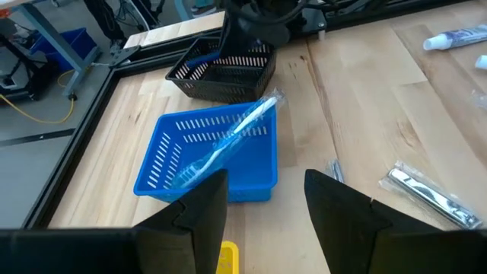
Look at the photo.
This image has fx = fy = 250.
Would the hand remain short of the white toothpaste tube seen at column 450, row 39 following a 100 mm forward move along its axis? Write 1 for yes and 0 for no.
1

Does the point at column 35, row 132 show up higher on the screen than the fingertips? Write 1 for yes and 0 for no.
1.

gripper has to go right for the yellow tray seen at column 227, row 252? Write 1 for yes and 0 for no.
0

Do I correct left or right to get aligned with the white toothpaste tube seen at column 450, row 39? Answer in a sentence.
The white toothpaste tube seen at column 450, row 39 is positioned to the gripper's right.

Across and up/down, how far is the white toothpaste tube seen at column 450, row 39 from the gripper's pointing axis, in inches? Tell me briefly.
It's 10.7 in to the right and 2.8 in up.

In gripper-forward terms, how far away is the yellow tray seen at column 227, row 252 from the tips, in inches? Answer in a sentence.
The approach-axis offset between the TCP and the yellow tray seen at column 227, row 252 is 2.6 in.

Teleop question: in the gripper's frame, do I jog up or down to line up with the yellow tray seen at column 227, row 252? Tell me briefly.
Go down.

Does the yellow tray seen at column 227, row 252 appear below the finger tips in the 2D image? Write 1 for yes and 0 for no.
1.

